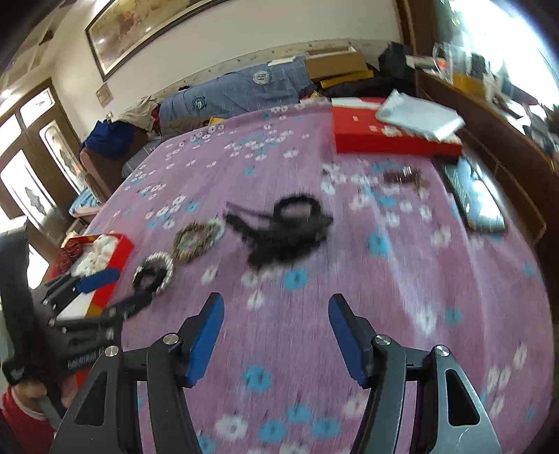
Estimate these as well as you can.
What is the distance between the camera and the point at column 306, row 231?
Its depth is about 8 inches.
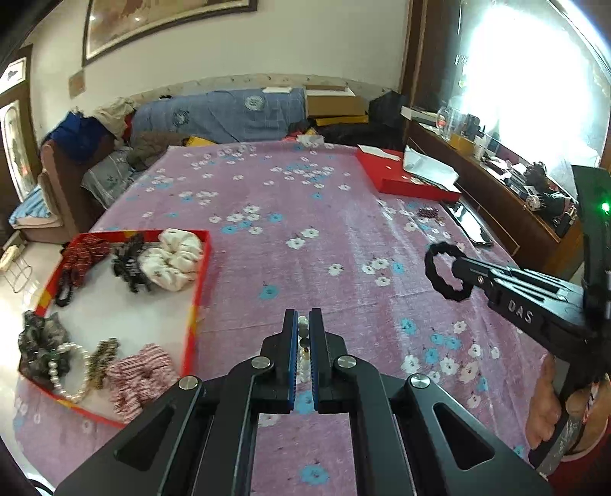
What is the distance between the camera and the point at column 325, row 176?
Its depth is about 21 inches.
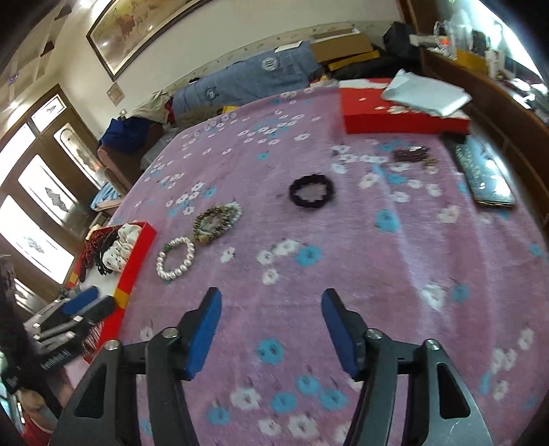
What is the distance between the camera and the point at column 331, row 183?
Its depth is about 10 inches.
